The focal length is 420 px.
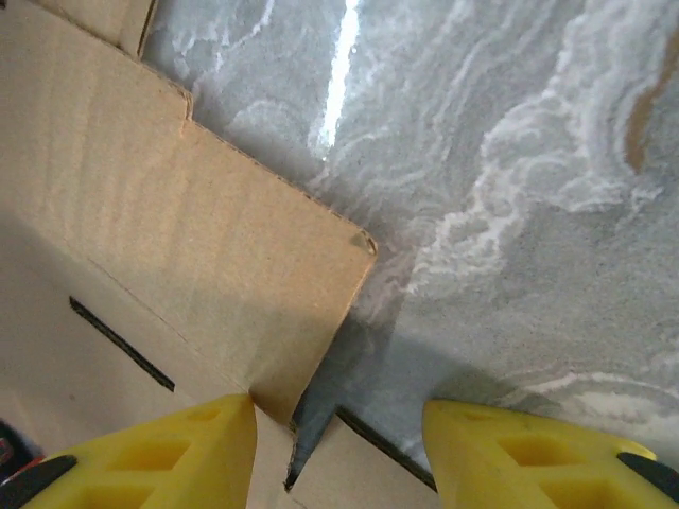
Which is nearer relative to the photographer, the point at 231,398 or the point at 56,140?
the point at 231,398

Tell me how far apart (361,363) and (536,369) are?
0.037 metres

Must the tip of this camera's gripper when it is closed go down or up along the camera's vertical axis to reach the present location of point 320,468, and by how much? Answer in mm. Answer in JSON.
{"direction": "down", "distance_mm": 22}

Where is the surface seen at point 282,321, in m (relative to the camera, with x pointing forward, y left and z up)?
(0.090, 0.013, -0.014)

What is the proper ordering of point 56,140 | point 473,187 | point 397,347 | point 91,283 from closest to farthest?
point 473,187 → point 397,347 → point 56,140 → point 91,283

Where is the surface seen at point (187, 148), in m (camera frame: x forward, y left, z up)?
(0.087, 0.032, 0.022)

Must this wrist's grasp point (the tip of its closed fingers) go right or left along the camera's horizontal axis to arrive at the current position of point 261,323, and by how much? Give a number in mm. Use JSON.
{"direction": "left", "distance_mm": 19}

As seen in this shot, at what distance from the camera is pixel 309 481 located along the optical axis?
0.387 ft

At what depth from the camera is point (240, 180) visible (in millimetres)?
83

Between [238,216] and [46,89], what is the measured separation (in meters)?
0.066

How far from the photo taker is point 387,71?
6.1cm

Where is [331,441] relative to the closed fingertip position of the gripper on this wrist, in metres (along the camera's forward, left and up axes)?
(0.011, 0.003, -0.012)

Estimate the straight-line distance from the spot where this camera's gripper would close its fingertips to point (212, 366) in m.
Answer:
0.040

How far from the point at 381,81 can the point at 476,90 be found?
0.047 feet

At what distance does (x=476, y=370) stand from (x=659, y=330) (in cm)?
3.0

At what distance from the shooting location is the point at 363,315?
0.282 feet

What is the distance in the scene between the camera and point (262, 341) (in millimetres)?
95

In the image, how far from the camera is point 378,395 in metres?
0.095

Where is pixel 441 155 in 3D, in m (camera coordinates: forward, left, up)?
(0.063, -0.015, 0.015)

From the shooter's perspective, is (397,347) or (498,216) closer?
(498,216)

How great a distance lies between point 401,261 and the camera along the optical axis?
7.5 centimetres

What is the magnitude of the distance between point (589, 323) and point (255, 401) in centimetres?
7.9

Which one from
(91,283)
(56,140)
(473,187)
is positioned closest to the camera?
(473,187)

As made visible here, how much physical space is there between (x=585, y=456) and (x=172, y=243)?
0.093 m

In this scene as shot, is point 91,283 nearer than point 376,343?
No

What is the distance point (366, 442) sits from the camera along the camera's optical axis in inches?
3.92

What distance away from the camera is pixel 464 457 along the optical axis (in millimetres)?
72
